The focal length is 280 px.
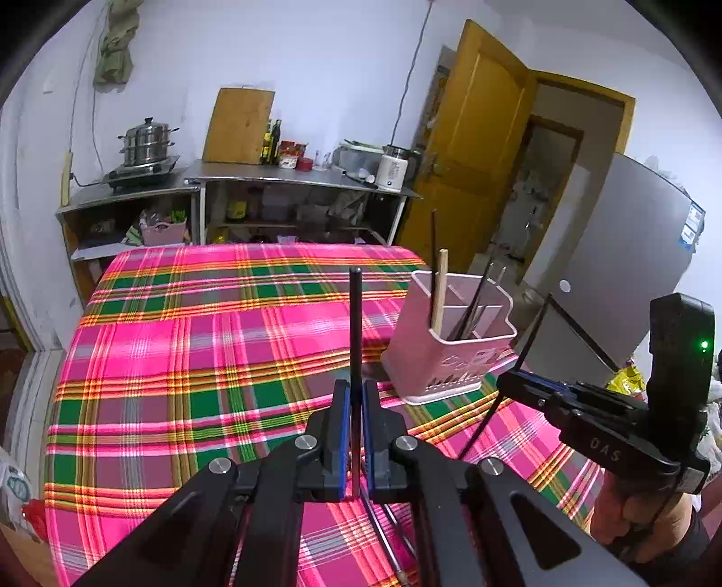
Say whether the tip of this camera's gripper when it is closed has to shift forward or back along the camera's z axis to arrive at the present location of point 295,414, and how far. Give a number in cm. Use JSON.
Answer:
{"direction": "forward", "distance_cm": 16.6}

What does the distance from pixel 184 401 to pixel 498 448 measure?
0.402 meters

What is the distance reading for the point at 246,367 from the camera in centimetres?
32.6

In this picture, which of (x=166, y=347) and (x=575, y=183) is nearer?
(x=166, y=347)

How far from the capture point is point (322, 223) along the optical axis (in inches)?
62.16

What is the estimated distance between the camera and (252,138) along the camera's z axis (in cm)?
118.5

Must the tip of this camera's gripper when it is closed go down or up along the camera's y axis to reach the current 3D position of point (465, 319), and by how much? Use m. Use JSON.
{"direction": "up", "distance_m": 0.030}

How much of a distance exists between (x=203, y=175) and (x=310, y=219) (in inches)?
28.90

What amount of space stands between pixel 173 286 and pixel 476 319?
0.492m

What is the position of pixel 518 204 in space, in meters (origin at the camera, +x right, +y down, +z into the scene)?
(2.231, -1.555, 3.181)

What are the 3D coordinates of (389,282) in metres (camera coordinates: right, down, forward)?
(0.066, -0.070, 0.584)

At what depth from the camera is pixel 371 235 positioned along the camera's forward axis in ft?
5.680

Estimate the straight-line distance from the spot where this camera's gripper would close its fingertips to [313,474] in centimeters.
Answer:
6.1

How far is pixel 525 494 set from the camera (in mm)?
51

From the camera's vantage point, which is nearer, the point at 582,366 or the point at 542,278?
the point at 582,366

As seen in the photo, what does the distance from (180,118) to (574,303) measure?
7.016 feet

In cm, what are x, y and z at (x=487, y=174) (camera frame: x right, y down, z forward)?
(91.0, -99.1, 162.0)

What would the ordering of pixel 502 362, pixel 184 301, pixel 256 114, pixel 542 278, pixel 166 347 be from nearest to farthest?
pixel 166 347, pixel 184 301, pixel 502 362, pixel 256 114, pixel 542 278

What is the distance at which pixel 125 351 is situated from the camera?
0.276 metres

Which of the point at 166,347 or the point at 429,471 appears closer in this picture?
the point at 429,471

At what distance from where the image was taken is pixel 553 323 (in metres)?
1.042

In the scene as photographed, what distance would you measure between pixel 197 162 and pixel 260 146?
0.358 metres

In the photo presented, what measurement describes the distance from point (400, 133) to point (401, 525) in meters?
1.978

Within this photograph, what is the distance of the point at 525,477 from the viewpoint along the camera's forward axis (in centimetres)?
27.8

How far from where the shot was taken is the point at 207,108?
1012 mm

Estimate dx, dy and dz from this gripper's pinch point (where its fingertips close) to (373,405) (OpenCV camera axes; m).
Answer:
(0.006, -0.001, -0.030)

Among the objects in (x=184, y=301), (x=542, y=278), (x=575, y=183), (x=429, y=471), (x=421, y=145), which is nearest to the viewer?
(x=429, y=471)
